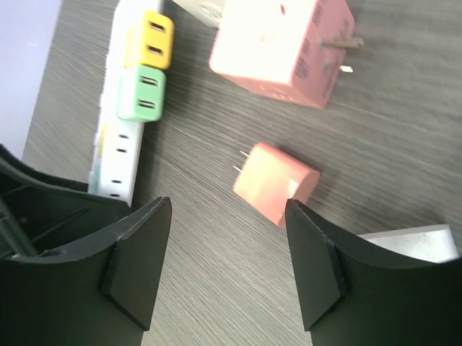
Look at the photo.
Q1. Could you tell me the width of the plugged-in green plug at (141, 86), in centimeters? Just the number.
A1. 3.8

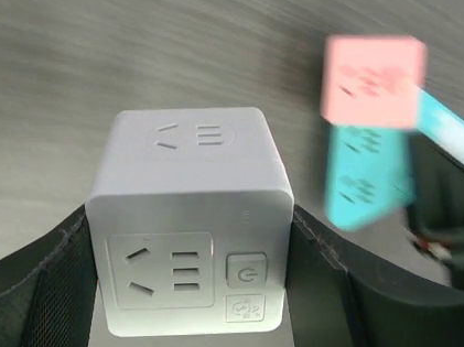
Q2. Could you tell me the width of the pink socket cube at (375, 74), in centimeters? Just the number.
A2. 6.3

